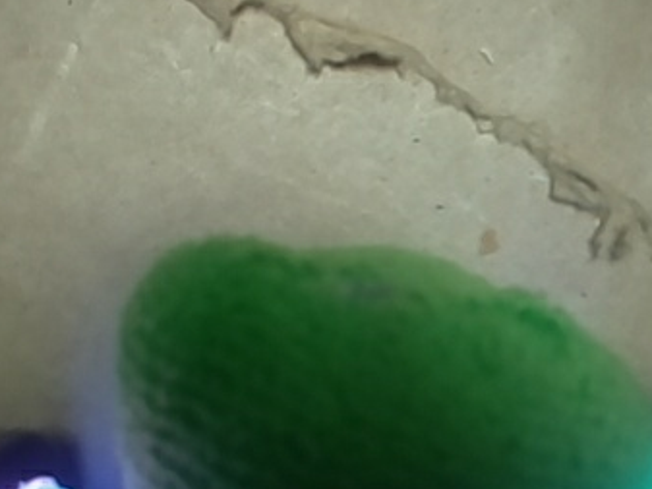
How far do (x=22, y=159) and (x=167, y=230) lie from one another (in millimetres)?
16

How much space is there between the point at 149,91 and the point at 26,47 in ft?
0.042

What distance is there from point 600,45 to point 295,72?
30 mm

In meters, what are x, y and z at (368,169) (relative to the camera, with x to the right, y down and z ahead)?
(0.004, -0.007, 0.063)

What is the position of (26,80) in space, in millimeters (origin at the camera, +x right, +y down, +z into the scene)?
(-29, -16, 60)

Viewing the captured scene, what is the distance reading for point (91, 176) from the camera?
2.39 inches

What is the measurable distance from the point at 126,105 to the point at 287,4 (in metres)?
0.018

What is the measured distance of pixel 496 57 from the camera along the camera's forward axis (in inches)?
2.48

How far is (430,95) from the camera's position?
6.3 cm

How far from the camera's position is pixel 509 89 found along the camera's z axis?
0.207 feet

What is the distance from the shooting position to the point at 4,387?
6.1 centimetres

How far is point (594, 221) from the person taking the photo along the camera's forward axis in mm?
63

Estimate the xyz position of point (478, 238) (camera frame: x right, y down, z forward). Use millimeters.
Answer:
(15, -1, 63)

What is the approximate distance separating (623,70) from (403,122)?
0.023m

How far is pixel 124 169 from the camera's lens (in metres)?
0.061

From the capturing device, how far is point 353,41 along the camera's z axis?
0.203 feet

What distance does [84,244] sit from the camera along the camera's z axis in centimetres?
6.1

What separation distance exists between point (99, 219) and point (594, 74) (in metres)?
0.051
